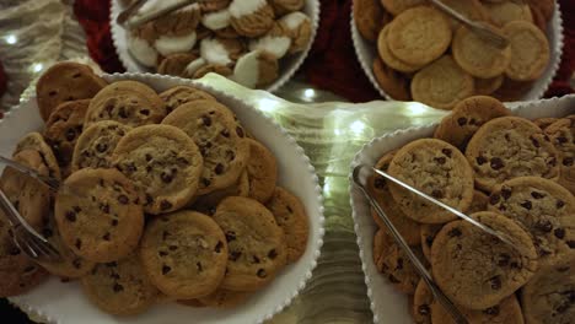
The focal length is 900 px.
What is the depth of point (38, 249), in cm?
63.7
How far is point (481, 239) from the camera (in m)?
0.64
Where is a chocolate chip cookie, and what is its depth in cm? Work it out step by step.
Location: (482, 260)
Endpoints: (433, 269), (535, 252)
Size in pixels = √((535 - 433)² + (269 - 252)²) = 103 px
Physical size ≈ 7.4 cm
Depth = focal length × physical size / size in pixels = 900 × 7.4 / 103 = 64.7 cm
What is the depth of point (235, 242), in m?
0.66
